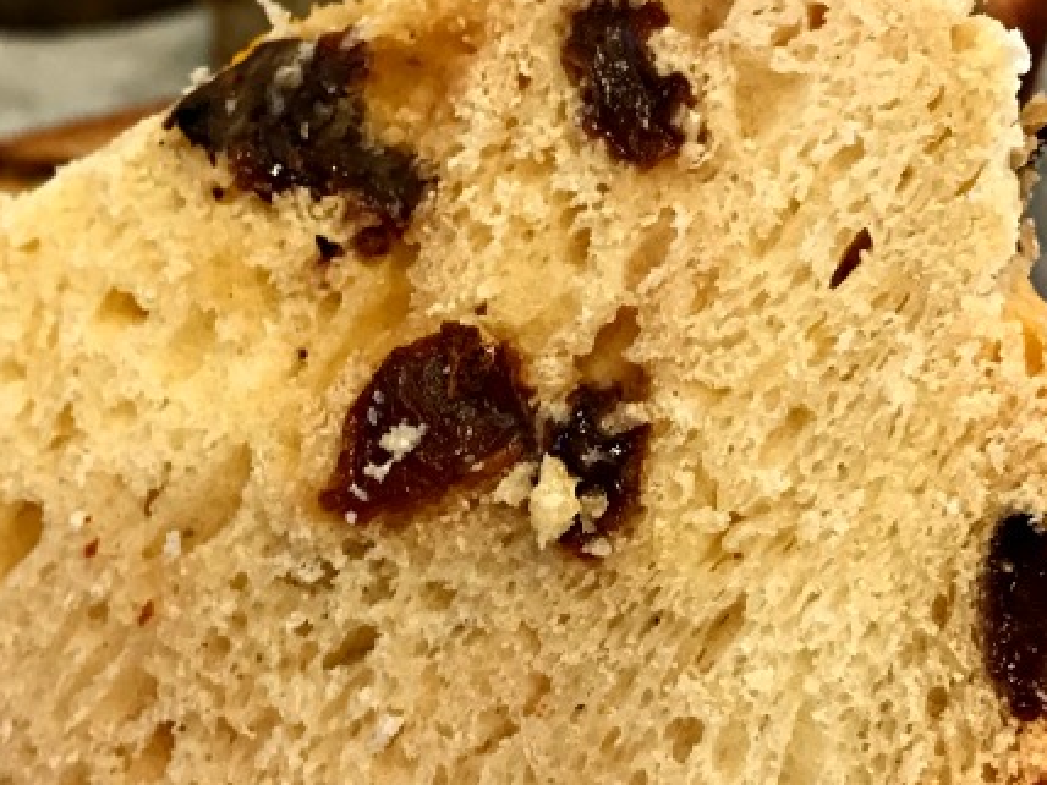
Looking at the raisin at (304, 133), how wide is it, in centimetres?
1.2 cm.

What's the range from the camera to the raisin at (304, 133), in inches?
7.5 in.

